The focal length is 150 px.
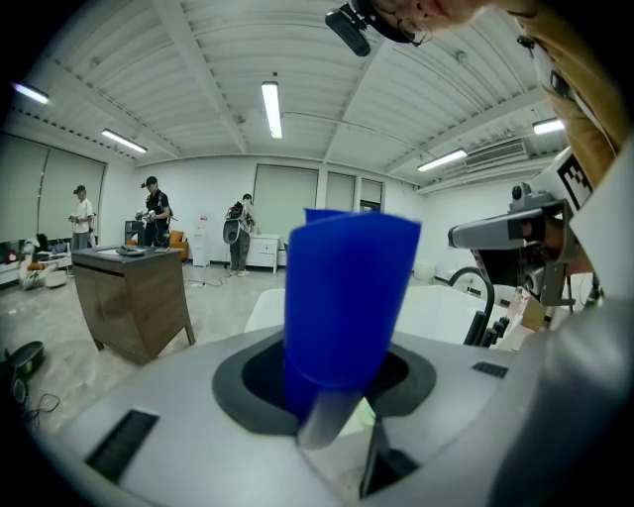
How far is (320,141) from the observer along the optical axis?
263.9 cm

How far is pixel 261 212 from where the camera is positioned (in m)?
3.302

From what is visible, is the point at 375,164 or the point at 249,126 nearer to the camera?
the point at 249,126

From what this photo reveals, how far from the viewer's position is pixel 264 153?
286.2cm

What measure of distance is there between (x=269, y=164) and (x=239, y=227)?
178.1cm

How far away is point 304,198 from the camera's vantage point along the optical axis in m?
3.470

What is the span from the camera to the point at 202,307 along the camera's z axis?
135.5 cm

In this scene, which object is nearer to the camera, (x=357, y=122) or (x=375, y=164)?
(x=357, y=122)

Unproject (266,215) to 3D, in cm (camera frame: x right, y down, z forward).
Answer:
(-125.1, -83.3, 334.4)

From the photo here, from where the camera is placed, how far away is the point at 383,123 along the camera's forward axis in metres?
1.878

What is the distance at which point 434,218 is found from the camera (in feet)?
11.723

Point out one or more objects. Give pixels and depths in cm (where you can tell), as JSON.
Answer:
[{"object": "wooden cabinet", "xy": [133, 297]}, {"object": "bathtub", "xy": [436, 311], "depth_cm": 92.6}]

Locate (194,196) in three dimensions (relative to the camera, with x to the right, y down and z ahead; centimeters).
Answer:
(-301.7, -130.5, 285.3)

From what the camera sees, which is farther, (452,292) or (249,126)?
(249,126)

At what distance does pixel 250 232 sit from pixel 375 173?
3446 millimetres

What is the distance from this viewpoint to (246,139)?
2.498 meters

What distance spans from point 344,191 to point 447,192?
9.182 feet

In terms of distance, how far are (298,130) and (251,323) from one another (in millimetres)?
3082
